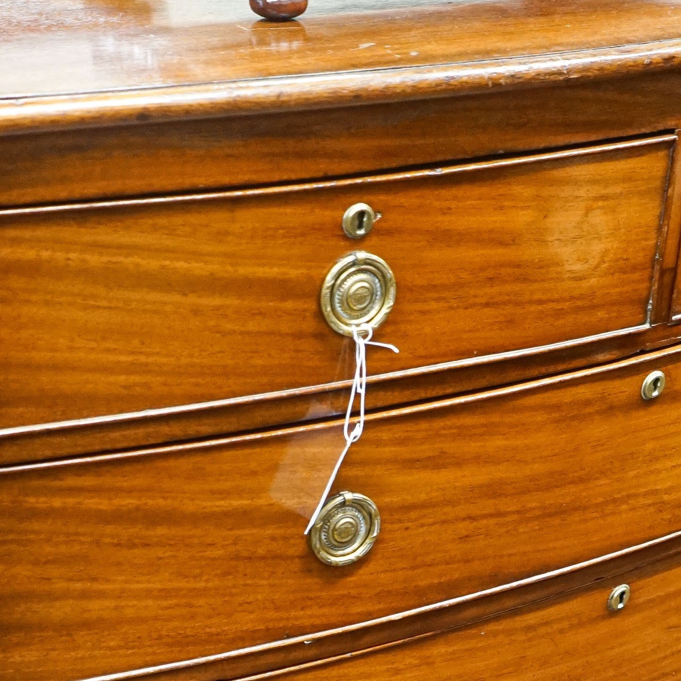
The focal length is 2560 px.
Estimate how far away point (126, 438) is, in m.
1.852
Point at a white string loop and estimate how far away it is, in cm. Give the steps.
Location: (353, 396)
Opposite edges: (307, 536), (370, 327)
Size in the image = sqrt((370 - 307)^2 + (536 - 327)^2) = 218 px
Actual size: about 16.3 cm
Depth = focal length * actual size / size in the image = 2560 * 16.3 / 218 = 191.4 cm
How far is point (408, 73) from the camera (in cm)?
182.2
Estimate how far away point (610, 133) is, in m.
1.959
